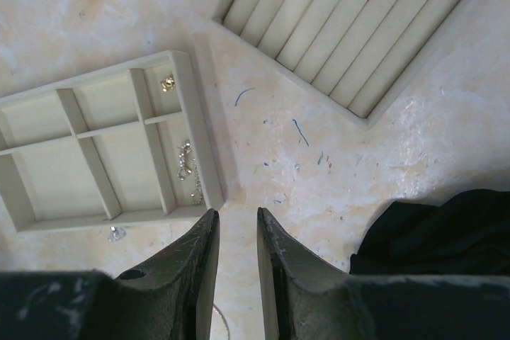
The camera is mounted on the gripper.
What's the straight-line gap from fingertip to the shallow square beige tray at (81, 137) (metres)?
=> The shallow square beige tray at (81, 137) lies roughly 0.200 m from the fingertips.
